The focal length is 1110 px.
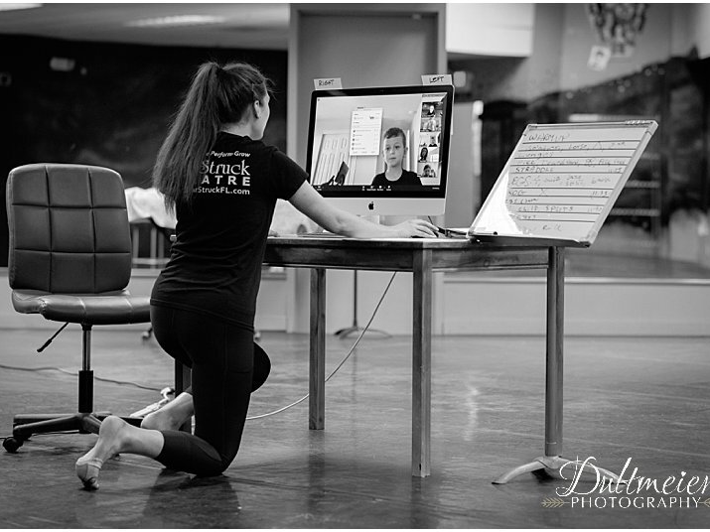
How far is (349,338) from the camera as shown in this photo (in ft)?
25.5

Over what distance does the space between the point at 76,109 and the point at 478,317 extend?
3527mm

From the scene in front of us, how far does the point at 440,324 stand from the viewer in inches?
324

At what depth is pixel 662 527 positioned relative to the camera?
3003 mm

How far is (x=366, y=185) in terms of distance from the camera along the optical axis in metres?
4.16

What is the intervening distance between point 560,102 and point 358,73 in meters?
1.66

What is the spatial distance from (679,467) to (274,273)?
5.01 m

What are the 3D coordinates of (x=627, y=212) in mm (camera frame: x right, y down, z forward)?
(2134, -417, 8677)

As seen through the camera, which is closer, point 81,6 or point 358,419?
point 358,419

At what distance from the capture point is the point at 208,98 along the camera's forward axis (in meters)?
3.48

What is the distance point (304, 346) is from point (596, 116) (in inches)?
121

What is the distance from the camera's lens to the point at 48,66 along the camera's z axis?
342 inches

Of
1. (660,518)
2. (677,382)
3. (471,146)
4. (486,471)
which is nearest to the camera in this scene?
(660,518)

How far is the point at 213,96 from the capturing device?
3483mm

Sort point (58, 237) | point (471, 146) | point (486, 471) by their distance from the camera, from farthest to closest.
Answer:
point (471, 146) → point (58, 237) → point (486, 471)

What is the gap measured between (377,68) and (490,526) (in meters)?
5.50

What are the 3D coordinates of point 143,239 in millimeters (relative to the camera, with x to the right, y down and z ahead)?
(-1611, -200, 8432)

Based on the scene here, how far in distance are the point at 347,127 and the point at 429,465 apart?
1.35 m

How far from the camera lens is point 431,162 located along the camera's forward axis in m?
4.04

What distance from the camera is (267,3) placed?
836 centimetres

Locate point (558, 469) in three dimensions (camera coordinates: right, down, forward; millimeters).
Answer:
(667, 669, 3626)

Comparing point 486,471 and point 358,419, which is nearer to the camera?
point 486,471

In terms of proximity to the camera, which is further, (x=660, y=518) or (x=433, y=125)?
(x=433, y=125)
